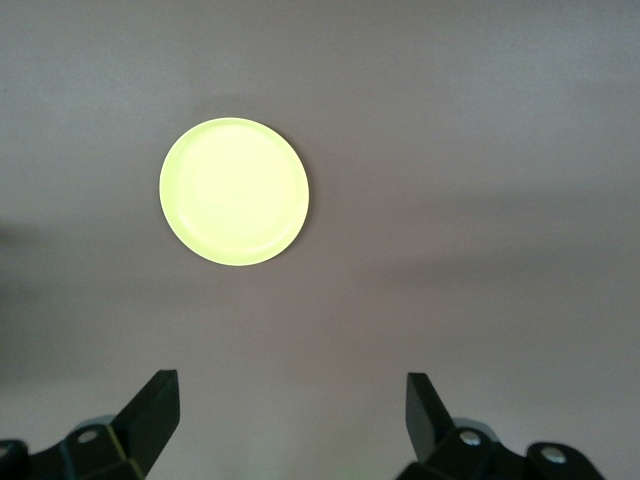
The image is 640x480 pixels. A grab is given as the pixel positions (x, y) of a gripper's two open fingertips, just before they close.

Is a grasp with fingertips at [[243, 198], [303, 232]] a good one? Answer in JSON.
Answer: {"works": true}

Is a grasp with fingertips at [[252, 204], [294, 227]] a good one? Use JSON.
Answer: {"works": false, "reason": "too_narrow"}

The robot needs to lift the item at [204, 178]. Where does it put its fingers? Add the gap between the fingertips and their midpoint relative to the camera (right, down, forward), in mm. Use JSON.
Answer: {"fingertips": [[242, 189], [300, 150]], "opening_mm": 89, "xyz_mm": [-64, -89, 485]}

